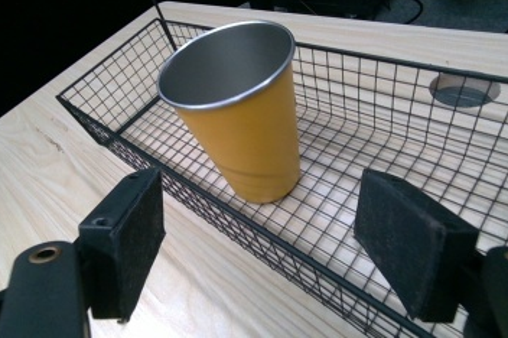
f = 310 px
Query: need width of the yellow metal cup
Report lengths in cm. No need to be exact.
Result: 7 cm wide.
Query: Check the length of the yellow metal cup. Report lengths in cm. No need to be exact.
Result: Estimated 11 cm.
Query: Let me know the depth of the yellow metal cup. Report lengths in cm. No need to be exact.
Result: The yellow metal cup sits about 23 cm away.
